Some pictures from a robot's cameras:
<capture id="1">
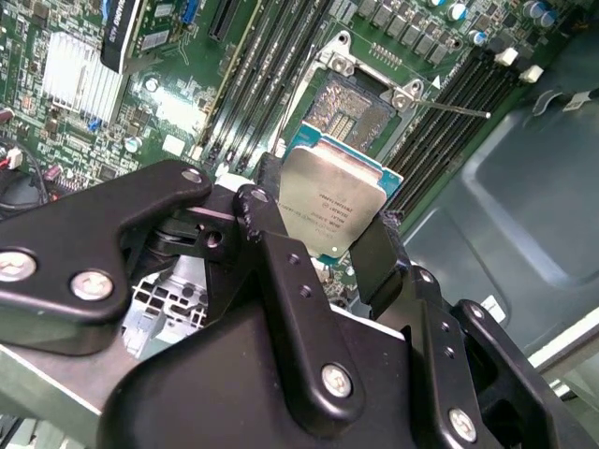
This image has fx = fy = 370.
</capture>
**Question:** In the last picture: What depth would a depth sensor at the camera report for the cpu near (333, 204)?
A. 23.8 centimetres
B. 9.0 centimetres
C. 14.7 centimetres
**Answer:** C

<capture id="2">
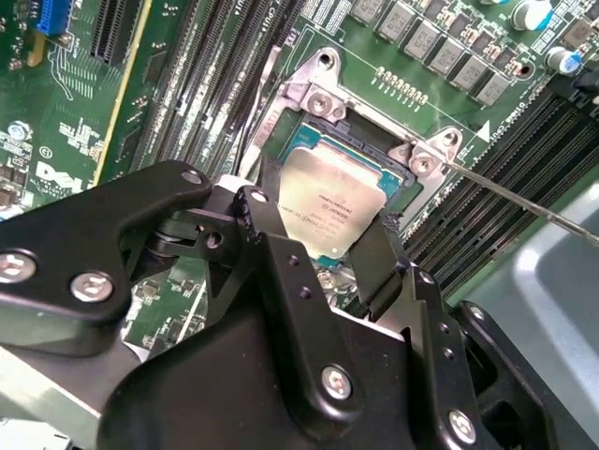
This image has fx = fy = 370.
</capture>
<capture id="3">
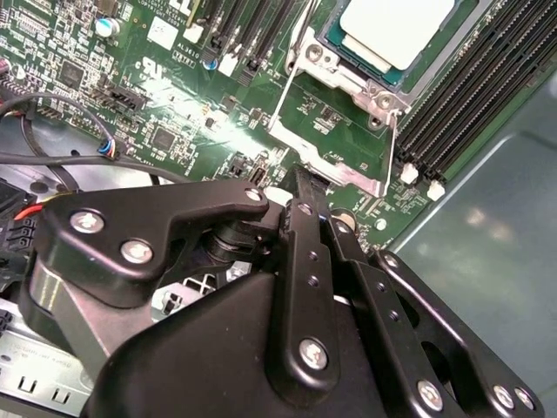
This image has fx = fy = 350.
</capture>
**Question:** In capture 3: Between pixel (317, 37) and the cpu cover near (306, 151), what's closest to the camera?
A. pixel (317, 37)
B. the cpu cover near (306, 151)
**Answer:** A

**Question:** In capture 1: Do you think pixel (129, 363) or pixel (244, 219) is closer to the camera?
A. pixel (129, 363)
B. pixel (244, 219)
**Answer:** A

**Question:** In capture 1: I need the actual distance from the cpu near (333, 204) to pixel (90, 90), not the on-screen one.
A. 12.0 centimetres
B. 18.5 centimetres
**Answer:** B

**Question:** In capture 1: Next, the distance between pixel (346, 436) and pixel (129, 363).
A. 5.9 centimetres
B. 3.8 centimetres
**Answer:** B

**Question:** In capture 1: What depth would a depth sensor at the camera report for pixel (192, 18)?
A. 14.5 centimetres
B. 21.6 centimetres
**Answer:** B

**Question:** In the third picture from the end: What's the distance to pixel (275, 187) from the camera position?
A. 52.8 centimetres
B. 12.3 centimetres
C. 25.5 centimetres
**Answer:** B

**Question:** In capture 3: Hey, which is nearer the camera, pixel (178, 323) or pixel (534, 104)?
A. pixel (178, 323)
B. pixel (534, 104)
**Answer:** A

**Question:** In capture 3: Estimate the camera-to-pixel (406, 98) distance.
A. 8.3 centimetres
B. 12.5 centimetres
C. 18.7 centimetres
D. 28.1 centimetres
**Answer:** C

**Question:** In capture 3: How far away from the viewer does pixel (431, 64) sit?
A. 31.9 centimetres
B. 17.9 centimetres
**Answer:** B

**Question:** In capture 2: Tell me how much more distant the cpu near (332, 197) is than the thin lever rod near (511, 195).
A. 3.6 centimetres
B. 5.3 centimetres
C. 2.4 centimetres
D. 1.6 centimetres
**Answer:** A

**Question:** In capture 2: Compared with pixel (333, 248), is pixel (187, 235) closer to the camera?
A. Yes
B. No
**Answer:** A

